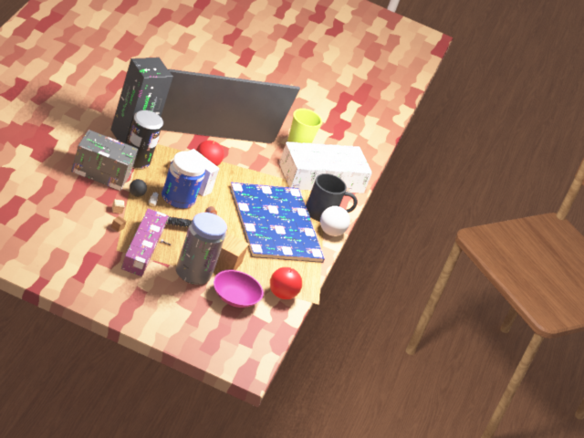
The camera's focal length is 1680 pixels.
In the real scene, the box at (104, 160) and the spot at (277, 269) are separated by 0.46 m, point to point.
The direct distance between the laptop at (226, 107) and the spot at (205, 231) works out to 0.53 m.
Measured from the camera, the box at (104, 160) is 3.68 m away.
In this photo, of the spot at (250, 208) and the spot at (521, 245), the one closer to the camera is the spot at (250, 208).
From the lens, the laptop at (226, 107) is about 3.90 m away.
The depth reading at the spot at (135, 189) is 3.69 m.
